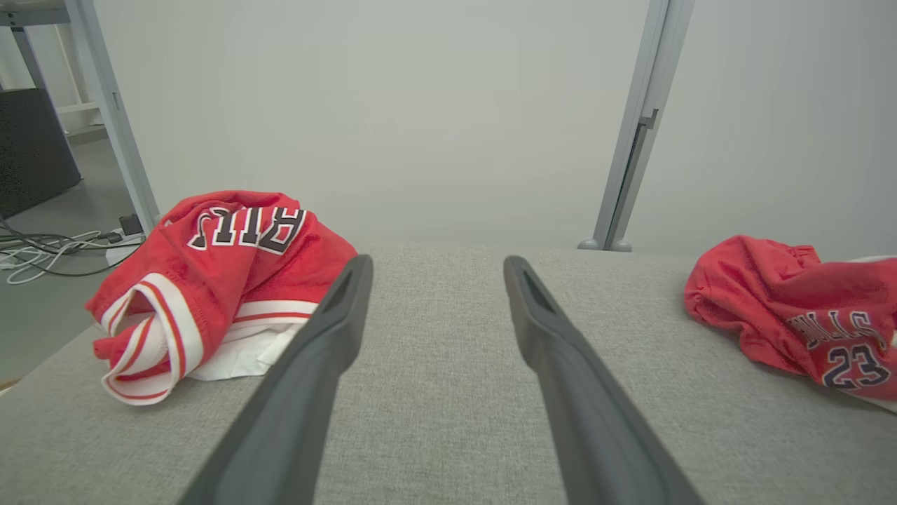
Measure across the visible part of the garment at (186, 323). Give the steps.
Actual size ≈ 18.1 cm
Endpoints: (122, 400), (291, 199)
Size in pixels = √((291 - 122)² + (400 - 199)²) = 263 px
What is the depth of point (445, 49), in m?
0.56
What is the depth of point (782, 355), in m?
0.23
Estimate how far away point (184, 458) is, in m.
0.18
